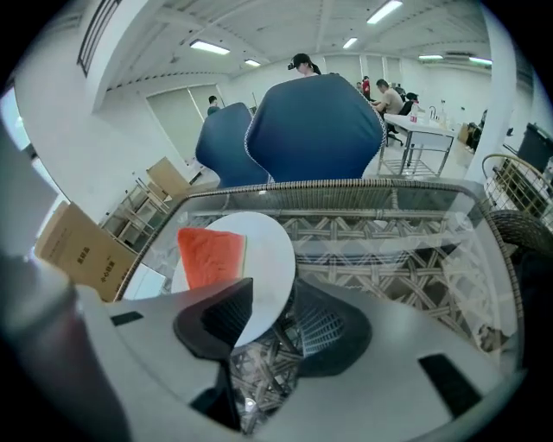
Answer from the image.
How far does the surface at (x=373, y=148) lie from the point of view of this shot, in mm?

About 303 mm.

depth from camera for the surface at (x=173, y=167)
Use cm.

About 239.4 cm.

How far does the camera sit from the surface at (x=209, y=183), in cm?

About 231.7 cm.

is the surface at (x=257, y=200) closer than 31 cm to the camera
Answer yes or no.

Yes.

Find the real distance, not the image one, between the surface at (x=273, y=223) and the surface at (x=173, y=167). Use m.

About 3.436 m.

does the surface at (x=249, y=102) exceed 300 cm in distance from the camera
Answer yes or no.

Yes.

